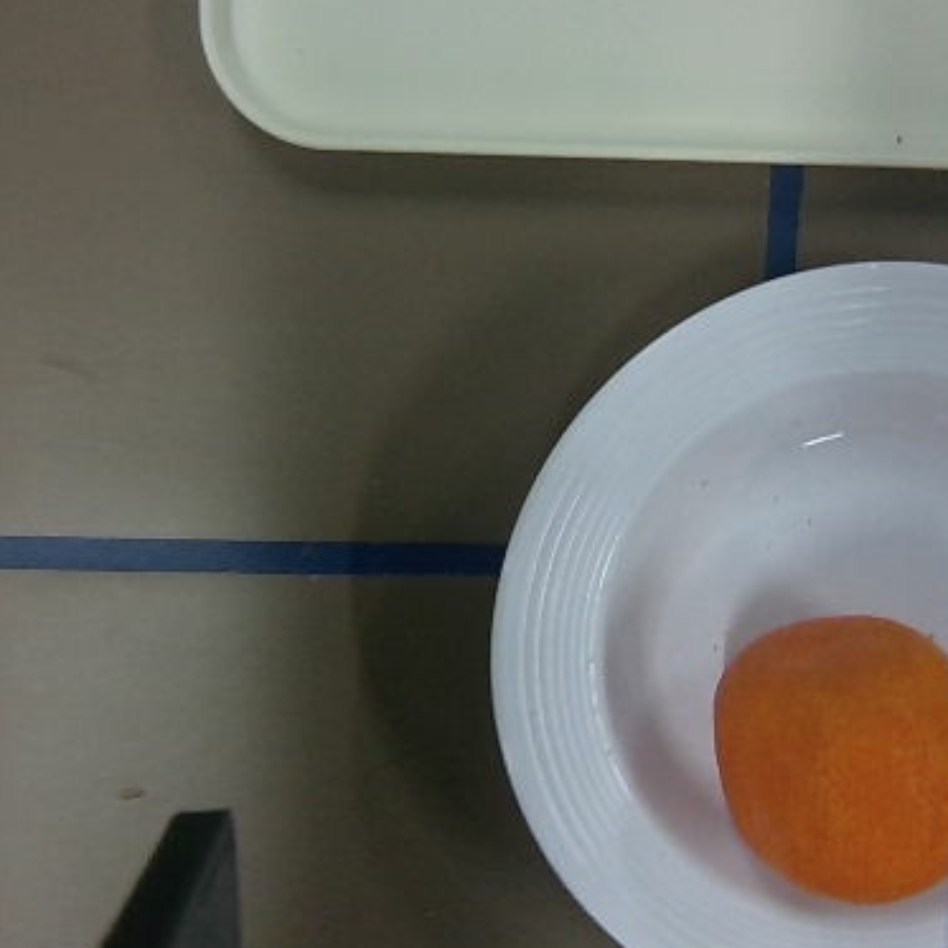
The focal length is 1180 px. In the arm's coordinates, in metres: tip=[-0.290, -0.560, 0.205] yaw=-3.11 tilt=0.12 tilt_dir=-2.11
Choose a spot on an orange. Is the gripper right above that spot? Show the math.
Orange: at (855, 758)
Where the gripper would land: (502, 616)
Gap right in the picture ≈ 0.089 m
Gap up in the picture ≈ -0.034 m
Picture right, in the arm's axes = (cos(yaw), sin(yaw)) = (cos(-3.11), sin(-3.11)) = (-1.000, -0.032)
Picture up, in the arm's axes = (-sin(yaw), cos(yaw)) = (0.032, -1.000)
Move = gap right × picture right + gap up × picture up = 0.089 × (-1.000, -0.032) + (-0.034) × (0.032, -1.000) = (-0.090, 0.031) m
New position = tip + move = (-0.290, -0.560) + (-0.090, 0.031) = (-0.380, -0.529) m
Length of the move = √((-0.090)² + 0.031²) = 0.095 m
Lined up (within 0.02 m)? 0.095 ≥ 0.02, so no
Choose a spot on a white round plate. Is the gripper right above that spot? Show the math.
White round plate: at (923, 446)
Where the gripper would land: (502, 616)
Gap right in the picture ≈ 0.129 m
Gap up in the picture ≈ 0.045 m
Picture right, in the arm's axes = (cos(yaw), sin(yaw)) = (cos(-3.11), sin(-3.11)) = (-1.000, -0.032)
Picture up, in the arm's axes = (-sin(yaw), cos(yaw)) = (0.032, -1.000)
Move = gap right × picture right + gap up × picture up = 0.129 × (-1.000, -0.032) + 0.045 × (0.032, -1.000) = (-0.128, -0.049) m
New position = tip + move = (-0.290, -0.560) + (-0.128, -0.049) = (-0.418, -0.609) m
Length of the move = √((-0.128)² + (-0.049)²) = 0.137 m
Lined up (within 0.02 m)? 0.137 ≥ 0.02, so no
